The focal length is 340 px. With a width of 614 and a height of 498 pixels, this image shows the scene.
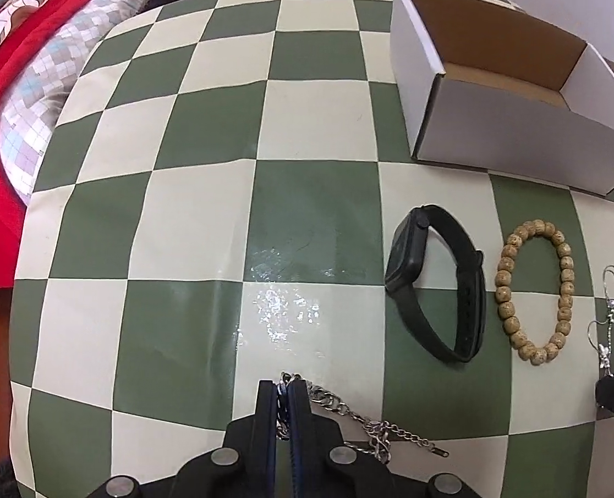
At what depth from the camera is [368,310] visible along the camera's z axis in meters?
0.169

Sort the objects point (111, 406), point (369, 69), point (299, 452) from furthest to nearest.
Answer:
point (369, 69) > point (111, 406) > point (299, 452)

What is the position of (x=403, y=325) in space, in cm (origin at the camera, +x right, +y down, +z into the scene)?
(5.0, 3.8, 16.5)

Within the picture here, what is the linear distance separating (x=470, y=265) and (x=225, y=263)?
13.1 cm

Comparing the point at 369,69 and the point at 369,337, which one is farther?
the point at 369,69

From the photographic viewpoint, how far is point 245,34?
10.59 inches

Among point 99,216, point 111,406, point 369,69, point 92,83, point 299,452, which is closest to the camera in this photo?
point 299,452

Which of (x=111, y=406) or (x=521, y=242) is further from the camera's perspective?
(x=521, y=242)

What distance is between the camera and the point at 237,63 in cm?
25.1

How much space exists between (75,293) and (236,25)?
0.932 feet

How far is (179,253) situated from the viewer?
18.7 cm

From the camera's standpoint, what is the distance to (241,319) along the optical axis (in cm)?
17.1

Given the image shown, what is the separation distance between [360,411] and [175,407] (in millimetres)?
97

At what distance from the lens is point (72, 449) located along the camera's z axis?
0.143m

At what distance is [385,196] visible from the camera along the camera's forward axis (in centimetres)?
19.3

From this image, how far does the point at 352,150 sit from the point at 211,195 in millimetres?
92

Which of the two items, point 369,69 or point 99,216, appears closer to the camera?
point 99,216

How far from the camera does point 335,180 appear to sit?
19.9 cm

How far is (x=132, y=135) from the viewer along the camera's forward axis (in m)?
0.229

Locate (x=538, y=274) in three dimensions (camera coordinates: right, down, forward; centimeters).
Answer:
(14.2, 0.9, 17.1)

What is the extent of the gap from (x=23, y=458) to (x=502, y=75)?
1.606 feet

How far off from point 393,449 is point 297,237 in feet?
0.403

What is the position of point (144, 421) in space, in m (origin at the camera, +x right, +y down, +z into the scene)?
(-0.089, 0.093, 0.151)
